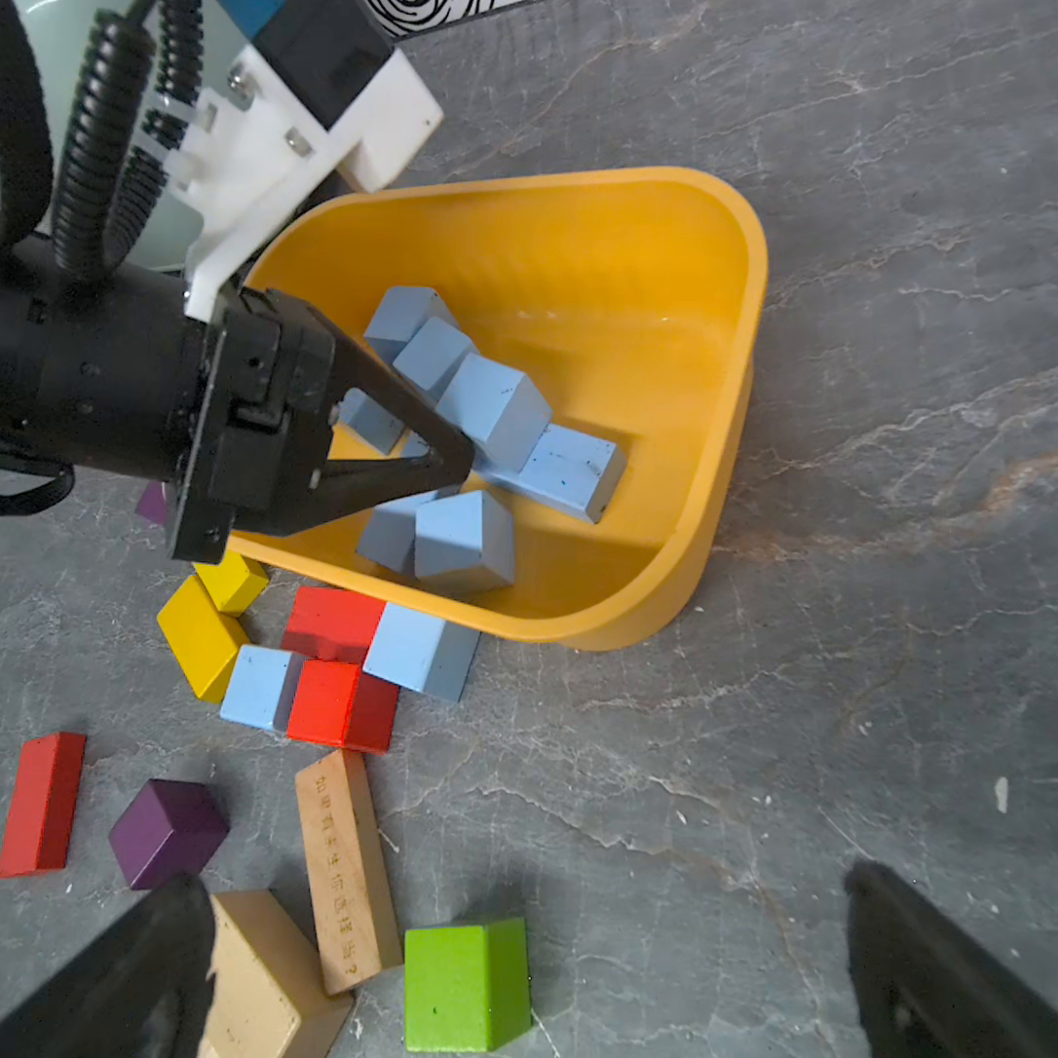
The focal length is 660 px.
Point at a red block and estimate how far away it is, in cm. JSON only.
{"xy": [43, 807], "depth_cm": 31.8}
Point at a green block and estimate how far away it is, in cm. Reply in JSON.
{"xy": [465, 964], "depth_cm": 19.8}
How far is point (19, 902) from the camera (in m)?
0.323
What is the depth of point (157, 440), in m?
0.182
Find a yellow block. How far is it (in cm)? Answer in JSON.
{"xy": [206, 636], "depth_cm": 31.6}
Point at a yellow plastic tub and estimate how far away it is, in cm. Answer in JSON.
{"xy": [601, 275], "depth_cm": 28.2}
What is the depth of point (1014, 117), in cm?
25.6
